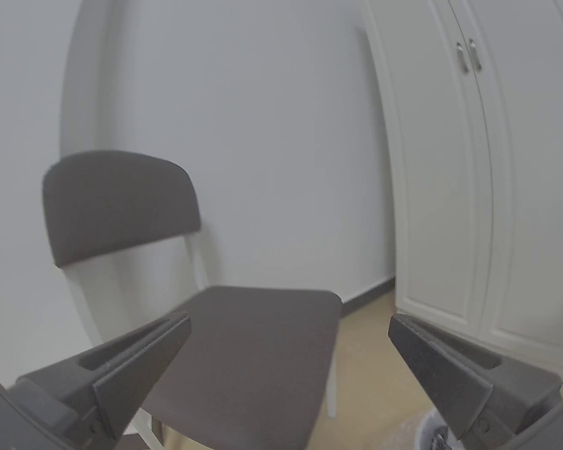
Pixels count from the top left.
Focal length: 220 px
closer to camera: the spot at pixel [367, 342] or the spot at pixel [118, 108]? spot at pixel [118, 108]
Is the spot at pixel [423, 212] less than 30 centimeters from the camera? no
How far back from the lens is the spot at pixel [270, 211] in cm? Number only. 82.8
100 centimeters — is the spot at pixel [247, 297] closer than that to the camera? yes
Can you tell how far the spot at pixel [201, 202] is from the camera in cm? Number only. 71.6
